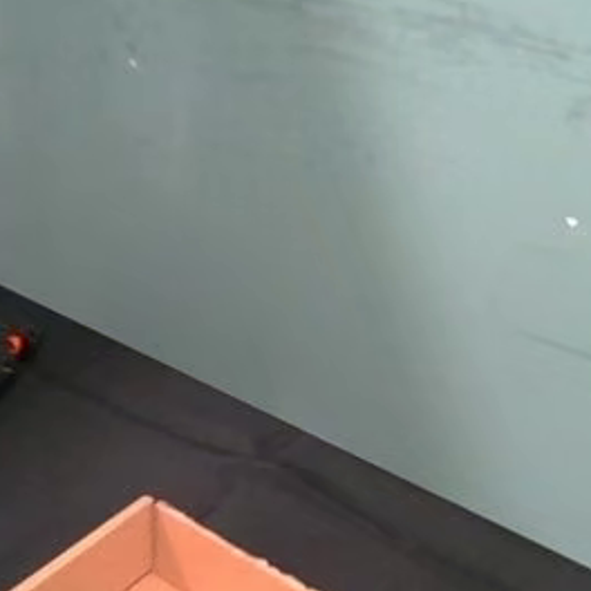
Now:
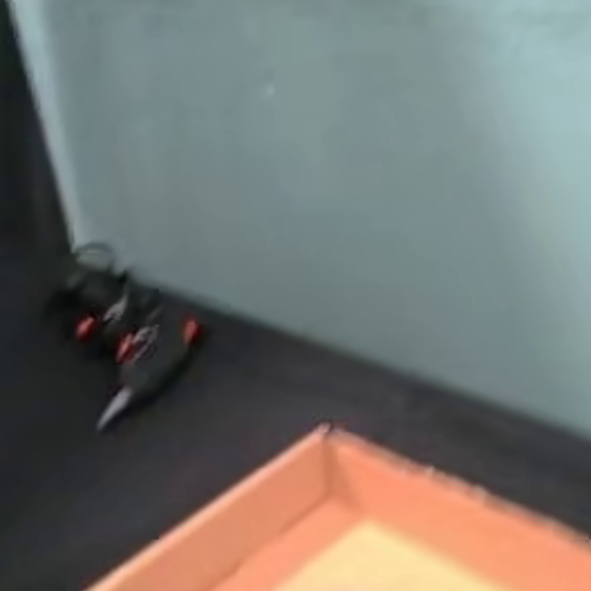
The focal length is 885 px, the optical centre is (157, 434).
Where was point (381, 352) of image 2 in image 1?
[236, 356]
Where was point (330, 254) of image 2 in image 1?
[188, 247]
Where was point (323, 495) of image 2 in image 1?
[147, 568]
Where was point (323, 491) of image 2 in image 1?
[147, 563]
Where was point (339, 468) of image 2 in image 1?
[165, 539]
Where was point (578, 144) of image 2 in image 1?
[449, 161]
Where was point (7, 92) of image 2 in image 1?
out of view
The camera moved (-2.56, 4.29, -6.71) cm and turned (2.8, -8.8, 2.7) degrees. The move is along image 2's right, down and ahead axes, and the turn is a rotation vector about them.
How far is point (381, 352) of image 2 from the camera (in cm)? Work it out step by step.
In image 1: (236, 356)
Lens distortion: small
Corrected for the turn = (236, 356) rotated by (-2.8, 8.8, -2.7) degrees = (373, 391)
Shift in y = 391 - 352 = 39 px
Pixels from centre = 391 - 434 = -43 px
Depth = (focal length × move down - pixels from centre × move ahead) / shift = (885 × 4.29 - (-43) × (-6.71)) / 39 = (3796.65 - 288.53) / 39 = 3508.12 / 39 = 90.0 cm
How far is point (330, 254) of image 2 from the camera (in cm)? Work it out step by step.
In image 1: (188, 247)
Lens distortion: small
Corrected for the turn = (188, 247) rotated by (-2.8, 8.8, -2.7) degrees = (317, 285)
Shift in y = 285 - 254 = 31 px
Pixels from centre = 285 - 434 = -149 px
Depth = (focal length × move down - pixels from centre × move ahead) / shift = (885 × 4.29 - (-149) × (-6.71)) / 31 = (3796.65 - 999.79) / 31 = 2796.86 / 31 = 90.2 cm
